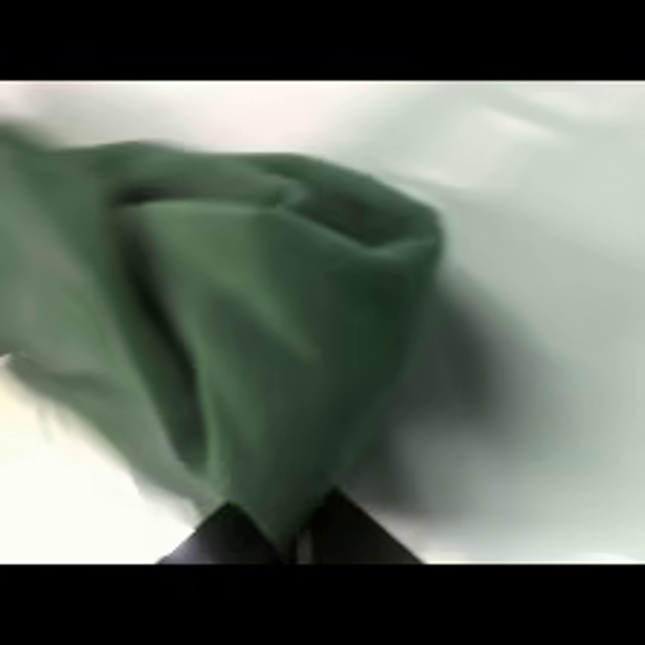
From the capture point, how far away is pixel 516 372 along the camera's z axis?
164 mm

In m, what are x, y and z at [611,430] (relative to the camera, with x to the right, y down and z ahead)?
(0.075, 0.016, 0.149)

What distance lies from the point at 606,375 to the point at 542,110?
0.193 feet

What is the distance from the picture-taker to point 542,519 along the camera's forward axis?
0.173 meters

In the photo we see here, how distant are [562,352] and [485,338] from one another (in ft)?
0.068

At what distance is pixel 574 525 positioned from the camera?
166mm

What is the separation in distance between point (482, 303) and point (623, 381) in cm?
3.8

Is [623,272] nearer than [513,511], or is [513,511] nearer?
[623,272]

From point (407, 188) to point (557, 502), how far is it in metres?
0.089

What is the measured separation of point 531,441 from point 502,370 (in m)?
0.020

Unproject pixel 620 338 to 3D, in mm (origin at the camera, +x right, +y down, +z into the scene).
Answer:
(73, -4, 142)

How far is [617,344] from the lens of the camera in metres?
0.143

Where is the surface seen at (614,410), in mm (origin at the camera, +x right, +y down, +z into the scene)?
(75, 11, 148)

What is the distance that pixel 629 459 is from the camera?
0.148 m

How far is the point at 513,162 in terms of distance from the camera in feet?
0.474

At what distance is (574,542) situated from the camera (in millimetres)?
167

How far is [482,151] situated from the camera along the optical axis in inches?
5.85

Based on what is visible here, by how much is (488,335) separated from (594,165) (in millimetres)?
48

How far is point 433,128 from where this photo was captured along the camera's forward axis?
15.5cm

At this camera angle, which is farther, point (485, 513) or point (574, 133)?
point (485, 513)
